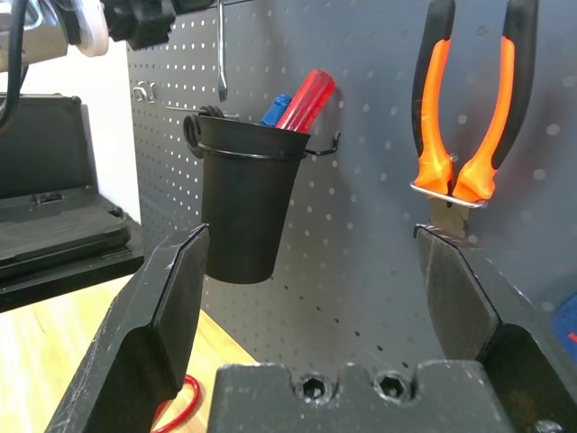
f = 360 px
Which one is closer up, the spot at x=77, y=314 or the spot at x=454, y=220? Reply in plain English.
It's the spot at x=454, y=220.
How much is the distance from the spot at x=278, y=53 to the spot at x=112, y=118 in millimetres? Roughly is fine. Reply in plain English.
Around 995 mm, point to point.
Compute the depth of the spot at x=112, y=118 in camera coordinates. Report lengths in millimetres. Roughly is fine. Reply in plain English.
I'd estimate 1152 mm.
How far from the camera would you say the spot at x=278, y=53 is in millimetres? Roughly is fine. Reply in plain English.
Around 336 mm.
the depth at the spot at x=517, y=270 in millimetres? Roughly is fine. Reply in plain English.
Estimated at 216 mm.
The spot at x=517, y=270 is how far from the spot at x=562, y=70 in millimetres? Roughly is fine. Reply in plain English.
About 112 mm apart.
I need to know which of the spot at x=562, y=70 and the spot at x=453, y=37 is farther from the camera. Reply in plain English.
That would be the spot at x=453, y=37.
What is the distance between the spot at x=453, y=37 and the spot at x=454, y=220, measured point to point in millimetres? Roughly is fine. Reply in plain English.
Straight line: 113 mm.
